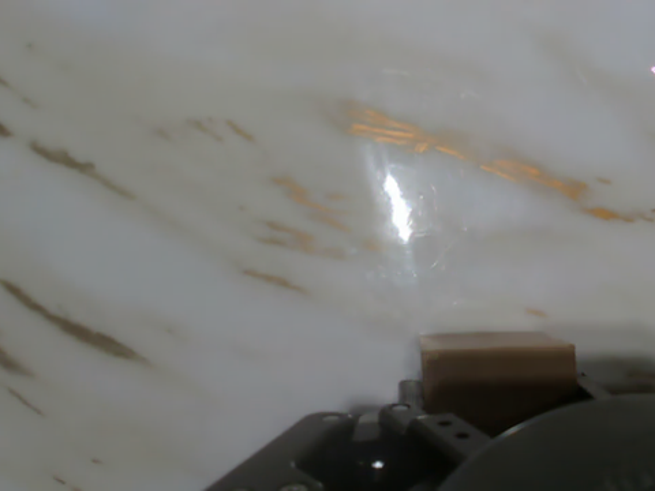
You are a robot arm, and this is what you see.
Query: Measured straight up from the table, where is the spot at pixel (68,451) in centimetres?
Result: 0.0
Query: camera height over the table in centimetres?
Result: 24.7
